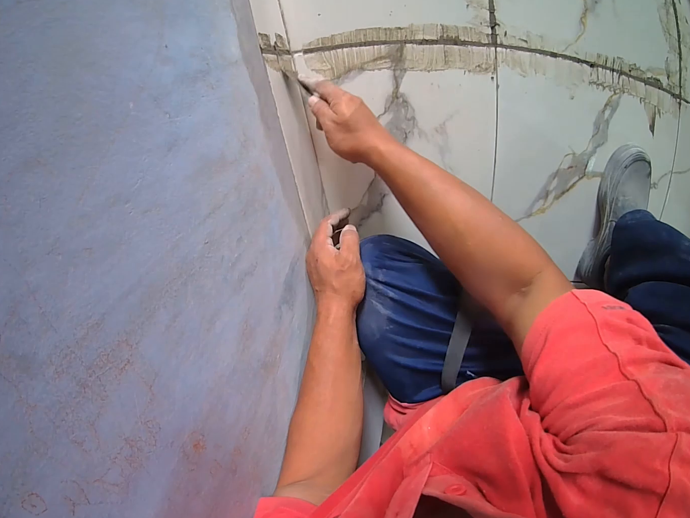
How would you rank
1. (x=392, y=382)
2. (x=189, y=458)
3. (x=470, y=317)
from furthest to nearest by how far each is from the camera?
1. (x=392, y=382)
2. (x=470, y=317)
3. (x=189, y=458)

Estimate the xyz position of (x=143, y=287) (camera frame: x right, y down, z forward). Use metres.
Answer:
(-0.127, 0.018, 0.166)

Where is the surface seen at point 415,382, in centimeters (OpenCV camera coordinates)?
(9.9, 17.2, 40.2)

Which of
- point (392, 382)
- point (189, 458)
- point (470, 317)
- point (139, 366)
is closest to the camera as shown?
point (139, 366)

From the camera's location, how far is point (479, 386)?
282mm

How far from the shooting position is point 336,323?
0.360 meters

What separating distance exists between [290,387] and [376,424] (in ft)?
0.971

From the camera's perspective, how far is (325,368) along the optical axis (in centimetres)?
34.4

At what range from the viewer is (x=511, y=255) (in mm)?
261

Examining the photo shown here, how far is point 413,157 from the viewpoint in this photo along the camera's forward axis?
32.4 cm

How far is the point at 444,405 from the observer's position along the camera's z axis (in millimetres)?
263

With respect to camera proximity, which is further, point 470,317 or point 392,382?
point 392,382

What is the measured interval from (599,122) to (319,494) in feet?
2.101

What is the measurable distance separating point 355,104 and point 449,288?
25.8 centimetres

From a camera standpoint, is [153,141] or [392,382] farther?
[392,382]

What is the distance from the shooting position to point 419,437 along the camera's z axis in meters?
0.232

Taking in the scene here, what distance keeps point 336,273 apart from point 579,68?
0.467 metres

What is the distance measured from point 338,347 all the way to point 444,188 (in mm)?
212

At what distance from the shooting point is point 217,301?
23.9 centimetres

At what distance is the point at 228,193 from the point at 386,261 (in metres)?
0.211

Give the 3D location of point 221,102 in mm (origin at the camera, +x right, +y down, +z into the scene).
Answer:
(-112, -142, 241)

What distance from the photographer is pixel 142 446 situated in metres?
0.139

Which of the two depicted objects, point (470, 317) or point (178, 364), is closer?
point (178, 364)
